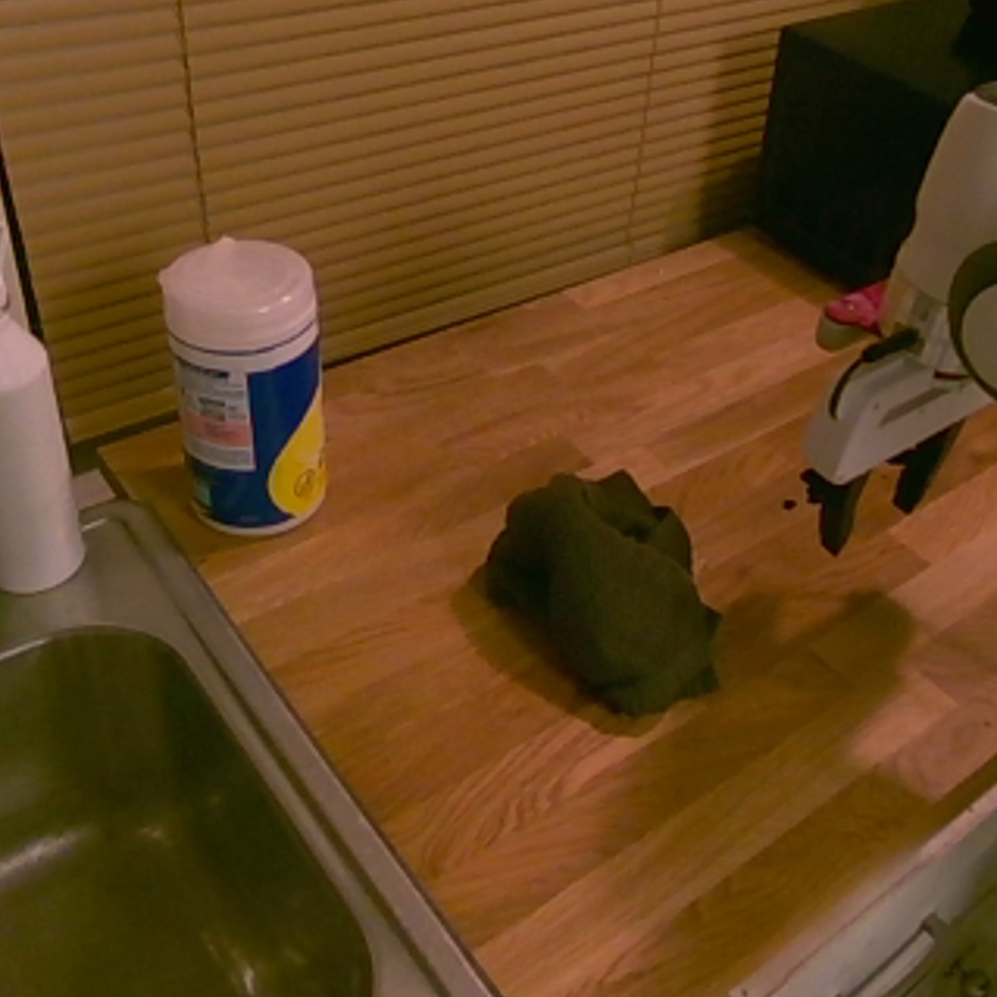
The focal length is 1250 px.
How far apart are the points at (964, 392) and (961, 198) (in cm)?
17.4
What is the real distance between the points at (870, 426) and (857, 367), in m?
0.044
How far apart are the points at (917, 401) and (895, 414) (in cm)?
2.2
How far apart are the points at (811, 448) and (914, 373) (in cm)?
8.1
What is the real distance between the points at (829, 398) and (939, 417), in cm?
10.7
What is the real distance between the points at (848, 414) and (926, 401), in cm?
7.7
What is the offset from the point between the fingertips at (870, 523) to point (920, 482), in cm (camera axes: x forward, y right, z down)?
0.4, 3.8, -3.0
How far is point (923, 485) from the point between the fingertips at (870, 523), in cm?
4.9
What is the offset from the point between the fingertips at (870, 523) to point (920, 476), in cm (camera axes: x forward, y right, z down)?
0.2, 3.8, -3.4
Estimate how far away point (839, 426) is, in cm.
78.2
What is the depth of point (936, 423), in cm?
84.8
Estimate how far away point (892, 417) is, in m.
0.803
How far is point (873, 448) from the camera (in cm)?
80.4
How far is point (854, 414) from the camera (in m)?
0.772
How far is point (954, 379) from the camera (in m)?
0.804
